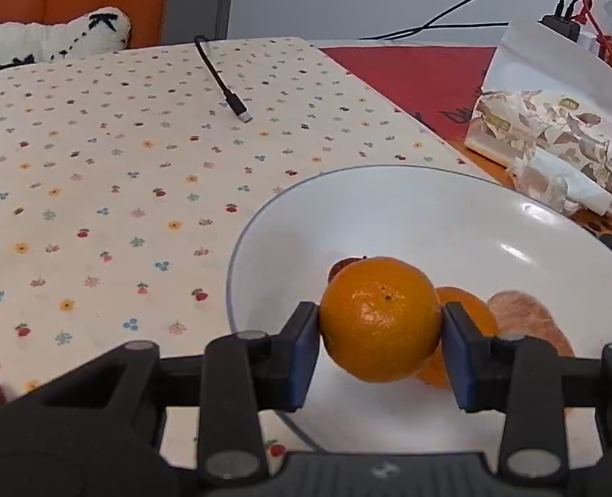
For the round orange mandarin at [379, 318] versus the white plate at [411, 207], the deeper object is the white plate.
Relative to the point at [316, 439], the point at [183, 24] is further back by 152.4 cm.
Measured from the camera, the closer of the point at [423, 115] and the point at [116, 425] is the point at [116, 425].
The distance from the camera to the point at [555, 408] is 7.3 cm.
